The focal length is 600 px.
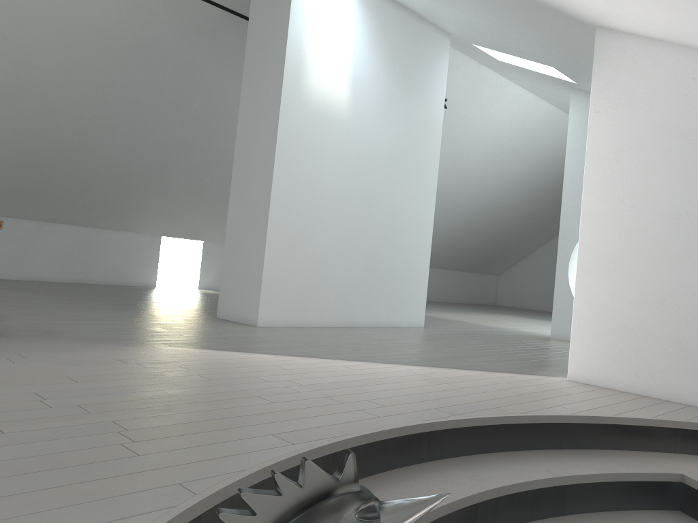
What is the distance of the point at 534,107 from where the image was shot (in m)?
11.4

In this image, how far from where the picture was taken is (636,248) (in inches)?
162

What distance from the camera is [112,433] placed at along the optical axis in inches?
81.0

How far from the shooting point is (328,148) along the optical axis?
253 inches

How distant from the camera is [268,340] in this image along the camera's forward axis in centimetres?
493

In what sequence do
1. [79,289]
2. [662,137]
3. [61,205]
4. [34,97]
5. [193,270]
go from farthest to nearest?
1. [193,270]
2. [61,205]
3. [79,289]
4. [34,97]
5. [662,137]

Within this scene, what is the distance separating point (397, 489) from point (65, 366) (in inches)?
73.1

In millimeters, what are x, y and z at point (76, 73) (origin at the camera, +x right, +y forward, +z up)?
(-3253, 7201, 2022)

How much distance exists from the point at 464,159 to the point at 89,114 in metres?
7.10

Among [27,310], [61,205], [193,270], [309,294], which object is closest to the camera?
[27,310]

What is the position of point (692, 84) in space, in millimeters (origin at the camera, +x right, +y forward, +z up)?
(2255, 3970, 1048)

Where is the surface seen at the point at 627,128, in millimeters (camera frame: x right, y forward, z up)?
(1951, 4233, 807)

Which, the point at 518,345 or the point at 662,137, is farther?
the point at 518,345

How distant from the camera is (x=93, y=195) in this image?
29.9 ft

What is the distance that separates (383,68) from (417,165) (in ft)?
4.13

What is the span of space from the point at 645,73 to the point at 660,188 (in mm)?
829

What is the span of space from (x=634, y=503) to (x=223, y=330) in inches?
137

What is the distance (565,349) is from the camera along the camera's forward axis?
21.6 ft

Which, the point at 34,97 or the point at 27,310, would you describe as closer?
the point at 27,310

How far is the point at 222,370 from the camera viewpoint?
3414 mm

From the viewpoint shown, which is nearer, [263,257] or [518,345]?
[263,257]

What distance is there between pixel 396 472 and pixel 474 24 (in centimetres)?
534

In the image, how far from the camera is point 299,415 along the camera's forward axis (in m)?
2.56
